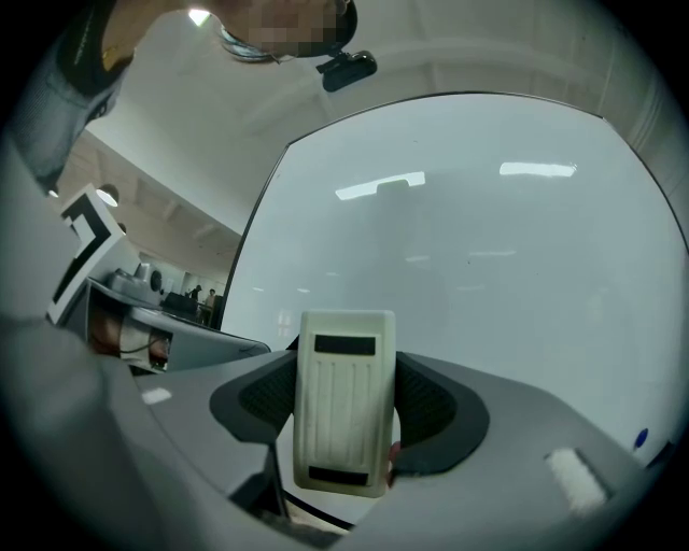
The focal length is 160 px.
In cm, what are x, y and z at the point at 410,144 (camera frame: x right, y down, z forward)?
(13.1, -25.2, 26.1)

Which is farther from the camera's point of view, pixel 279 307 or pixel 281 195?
pixel 281 195

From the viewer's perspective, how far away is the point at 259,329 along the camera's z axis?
0.882 ft

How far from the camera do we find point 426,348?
0.154m

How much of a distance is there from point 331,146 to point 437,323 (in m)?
0.475

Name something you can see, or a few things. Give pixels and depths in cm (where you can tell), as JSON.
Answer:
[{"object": "cream eraser", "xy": [343, 415]}, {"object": "whiteboard", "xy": [484, 249], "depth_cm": 15.8}]

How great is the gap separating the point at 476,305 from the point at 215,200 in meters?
2.791

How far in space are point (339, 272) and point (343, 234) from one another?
0.065m

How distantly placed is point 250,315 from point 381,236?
28.7cm

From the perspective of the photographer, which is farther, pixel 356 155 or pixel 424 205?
pixel 356 155

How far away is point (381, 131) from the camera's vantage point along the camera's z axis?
314 mm

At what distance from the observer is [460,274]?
163 millimetres

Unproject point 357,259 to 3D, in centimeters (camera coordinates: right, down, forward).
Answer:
(1.9, -1.7, 22.7)

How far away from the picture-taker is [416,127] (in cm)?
27.3

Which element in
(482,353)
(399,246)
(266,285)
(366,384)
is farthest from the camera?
(266,285)

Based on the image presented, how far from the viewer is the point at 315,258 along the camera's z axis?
262mm

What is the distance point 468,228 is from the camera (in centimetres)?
17.3

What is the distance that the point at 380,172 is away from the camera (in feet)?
0.876
